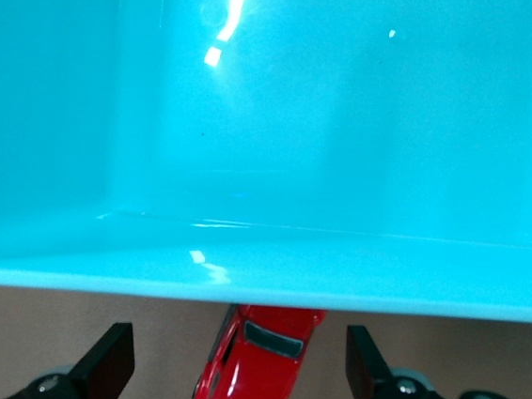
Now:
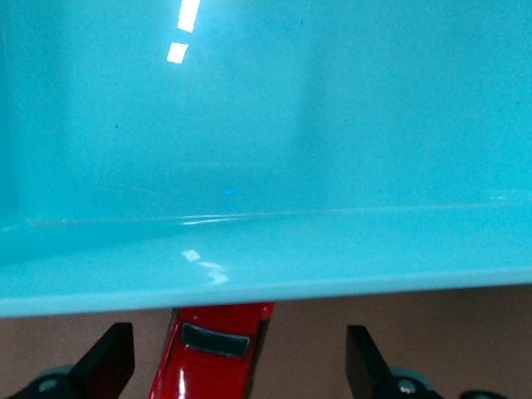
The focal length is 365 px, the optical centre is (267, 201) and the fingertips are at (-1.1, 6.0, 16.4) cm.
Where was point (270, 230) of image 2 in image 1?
[323, 245]
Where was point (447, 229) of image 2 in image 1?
[484, 266]
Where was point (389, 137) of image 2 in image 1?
[443, 174]
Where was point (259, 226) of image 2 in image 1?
[315, 241]
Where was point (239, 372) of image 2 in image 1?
[291, 372]
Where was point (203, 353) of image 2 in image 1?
[261, 350]
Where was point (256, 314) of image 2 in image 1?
[310, 321]
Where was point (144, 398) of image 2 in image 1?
[189, 385]
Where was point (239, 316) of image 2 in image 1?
[295, 321]
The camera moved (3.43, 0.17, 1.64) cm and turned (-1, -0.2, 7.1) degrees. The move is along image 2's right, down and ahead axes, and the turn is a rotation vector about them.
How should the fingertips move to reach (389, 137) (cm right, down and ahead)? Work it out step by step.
In image 1: (443, 174)
Lens distortion: small
With the camera's turn undone = (443, 174) rotated by (1, 0.2, -7.1) degrees = (440, 146)
Disparity in x = 440 - 389 = 51 px
Pixels from centre = 440 - 267 = 173 px
Depth = (focal length × move right - pixels from centre × move ahead) / disparity = (365 × 3.43 - 173 × 1.64) / 51 = (1251.95 - 283.72) / 51 = 968.23 / 51 = 19.0 cm
Right of the camera = (x - centre x) × depth / focal length = (389 - 267) × 19.0 / 365 = 6.4 cm
Down from the camera = (y - centre y) × depth / focal length = (137 - 201) × 19.0 / 365 = -3.3 cm
Offset = (right, down, depth) - fingertips = (6.4, -3.3, 19.0) - (-1.1, 6.0, 16.4) = (7.5, -9.3, 2.6) cm
Would the fingertips close on that exact spot? no
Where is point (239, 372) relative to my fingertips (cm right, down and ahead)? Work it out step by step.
In image 1: (291, 372)
Lens distortion: small
With the camera's turn undone = (291, 372) rotated by (1, 0.2, -7.1) degrees = (312, 360)
Disparity in x = 312 - 239 = 73 px
Pixels from centre = 312 - 267 = 45 px
Depth = (focal length × move right - pixels from centre × move ahead) / disparity = (365 × 3.43 - 45 × 1.64) / 73 = (1251.95 - 73.8) / 73 = 1178.15 / 73 = 16.1 cm
Right of the camera = (x - centre x) × depth / focal length = (239 - 267) × 16.1 / 365 = -1.2 cm
Down from the camera = (y - centre y) × depth / focal length = (372 - 201) × 16.1 / 365 = 7.5 cm
Offset = (right, down, depth) - fingertips = (-1.2, 7.5, 16.1) - (-1.1, 6.0, 16.4) = (-0.1, 1.5, -0.3) cm
Would the fingertips close on that exact spot? maybe
